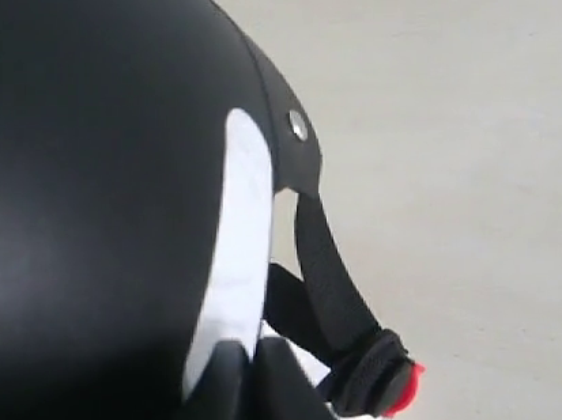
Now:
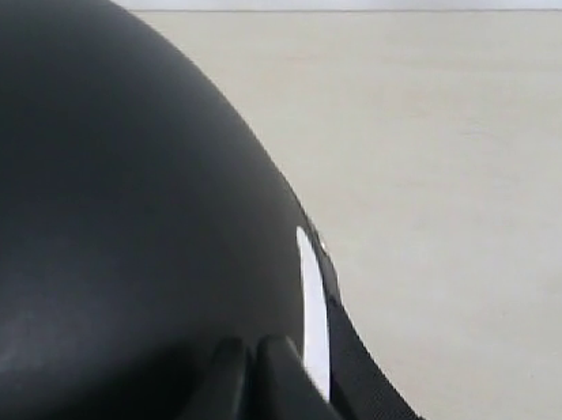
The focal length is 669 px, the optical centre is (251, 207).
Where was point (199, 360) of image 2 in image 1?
moved
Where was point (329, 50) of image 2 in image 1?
out of view
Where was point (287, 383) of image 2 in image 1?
on the gripper
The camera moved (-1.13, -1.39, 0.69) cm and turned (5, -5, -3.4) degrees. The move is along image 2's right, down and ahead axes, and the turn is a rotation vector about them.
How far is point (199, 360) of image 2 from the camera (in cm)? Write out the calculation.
In image 1: it moved, so can't triangulate
Estimated depth ≈ 10.9 cm
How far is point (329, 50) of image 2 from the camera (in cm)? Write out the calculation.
In image 1: out of view, so can't triangulate
Estimated depth ≈ 61.6 cm
